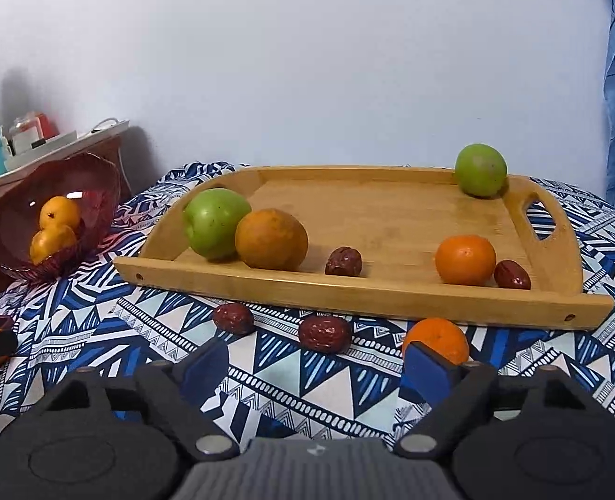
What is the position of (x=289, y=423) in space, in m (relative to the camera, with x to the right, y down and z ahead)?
(-0.009, 0.086, 0.159)

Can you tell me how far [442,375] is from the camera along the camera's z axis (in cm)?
9.2

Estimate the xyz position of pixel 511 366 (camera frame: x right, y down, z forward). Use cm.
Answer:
(11.5, 6.5, 16.5)

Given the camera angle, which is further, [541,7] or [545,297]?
[541,7]

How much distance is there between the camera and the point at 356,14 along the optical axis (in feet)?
1.54

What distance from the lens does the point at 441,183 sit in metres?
0.39

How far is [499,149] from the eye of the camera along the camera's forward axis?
0.51 metres

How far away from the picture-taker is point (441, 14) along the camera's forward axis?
0.43m

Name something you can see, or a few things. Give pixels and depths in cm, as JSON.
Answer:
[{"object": "smaller green fruit", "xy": [481, 169], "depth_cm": 32.6}, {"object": "cut-out handle", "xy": [539, 219], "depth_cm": 31.8}, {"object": "big green apple", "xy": [214, 222], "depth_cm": 25.6}, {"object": "wooden tray", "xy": [368, 289], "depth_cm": 20.2}, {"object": "dull orange", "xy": [272, 238], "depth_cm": 22.7}, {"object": "date", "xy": [344, 261], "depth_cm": 22.9}]

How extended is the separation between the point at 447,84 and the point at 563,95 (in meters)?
0.21

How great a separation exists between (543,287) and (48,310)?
0.43 meters

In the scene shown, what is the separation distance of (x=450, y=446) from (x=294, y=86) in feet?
1.98

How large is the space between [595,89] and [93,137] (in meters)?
0.92

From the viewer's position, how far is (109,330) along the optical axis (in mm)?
238

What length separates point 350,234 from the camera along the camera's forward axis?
0.30 metres

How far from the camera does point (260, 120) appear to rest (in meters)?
0.61

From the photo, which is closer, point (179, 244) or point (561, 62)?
point (179, 244)

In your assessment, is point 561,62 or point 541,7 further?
point 561,62
